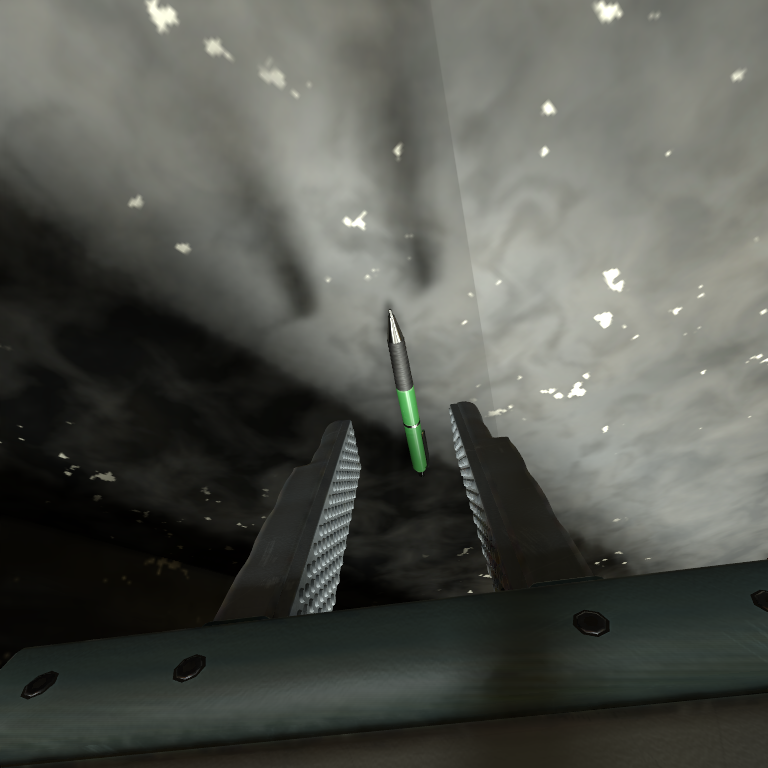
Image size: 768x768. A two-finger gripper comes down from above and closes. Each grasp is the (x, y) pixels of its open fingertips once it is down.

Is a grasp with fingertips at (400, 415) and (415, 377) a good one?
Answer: No

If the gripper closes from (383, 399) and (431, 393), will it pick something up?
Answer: Yes

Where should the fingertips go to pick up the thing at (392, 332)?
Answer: [[379, 401], [435, 392]]

